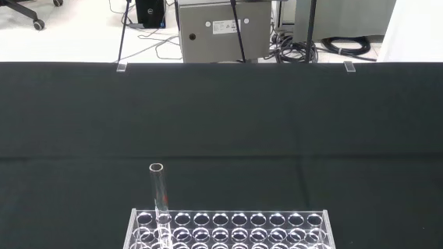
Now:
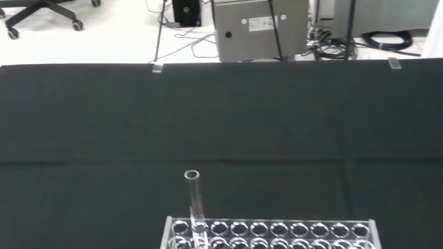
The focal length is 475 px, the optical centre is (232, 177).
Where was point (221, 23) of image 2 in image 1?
[185, 25]
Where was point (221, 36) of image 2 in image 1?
[185, 38]
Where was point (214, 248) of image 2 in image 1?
[178, 238]
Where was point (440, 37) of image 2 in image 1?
[394, 43]
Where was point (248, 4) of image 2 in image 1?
[211, 7]
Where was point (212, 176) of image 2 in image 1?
[175, 171]
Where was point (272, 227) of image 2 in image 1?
[233, 217]
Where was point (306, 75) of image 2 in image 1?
[267, 76]
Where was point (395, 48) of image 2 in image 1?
[354, 53]
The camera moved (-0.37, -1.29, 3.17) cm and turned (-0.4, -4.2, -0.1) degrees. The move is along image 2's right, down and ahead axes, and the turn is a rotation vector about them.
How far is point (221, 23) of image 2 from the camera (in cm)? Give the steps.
Same point in image 1: (185, 25)
Lens distortion: small
With the camera's turn undone = (185, 25) rotated by (0.4, 4.2, 0.1) degrees = (220, 22)
Shift in x = 220 - 221 = -1 px, too small to triangulate
Depth by eye ≈ 201.5 cm
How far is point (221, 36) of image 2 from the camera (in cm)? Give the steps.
Same point in image 1: (185, 38)
Lens distortion: small
With the camera's turn undone = (185, 38) rotated by (0.4, 4.2, 0.1) degrees = (220, 35)
Shift in x = 220 - 221 = -1 px, too small to triangulate
Depth by eye ≈ 205.3 cm
